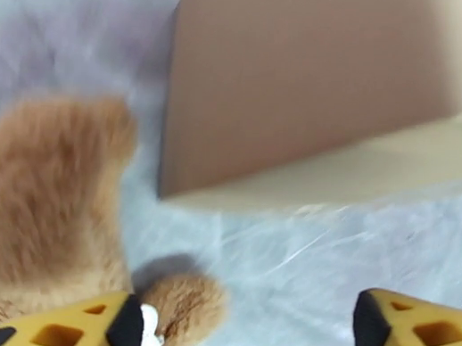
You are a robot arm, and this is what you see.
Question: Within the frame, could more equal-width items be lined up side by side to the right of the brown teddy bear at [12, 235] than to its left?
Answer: yes

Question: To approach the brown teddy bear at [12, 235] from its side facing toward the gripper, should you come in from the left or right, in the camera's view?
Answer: right

